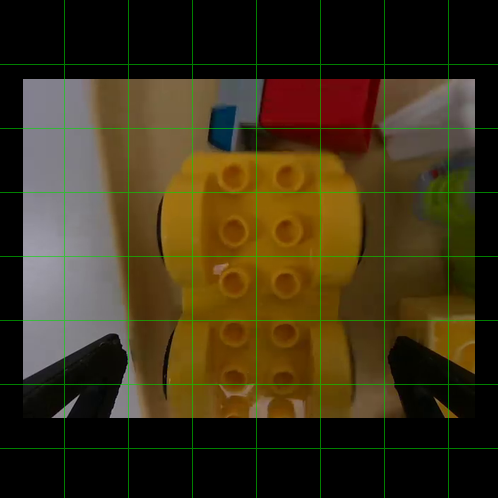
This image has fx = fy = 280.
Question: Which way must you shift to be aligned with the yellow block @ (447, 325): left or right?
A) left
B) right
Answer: B) right

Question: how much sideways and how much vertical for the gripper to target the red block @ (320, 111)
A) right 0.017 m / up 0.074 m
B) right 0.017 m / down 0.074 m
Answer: A) right 0.017 m / up 0.074 m

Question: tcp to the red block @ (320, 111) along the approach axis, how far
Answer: 0.014 m

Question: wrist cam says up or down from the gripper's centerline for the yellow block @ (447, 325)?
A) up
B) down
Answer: A) up

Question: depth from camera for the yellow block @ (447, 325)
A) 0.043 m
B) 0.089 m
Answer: B) 0.089 m

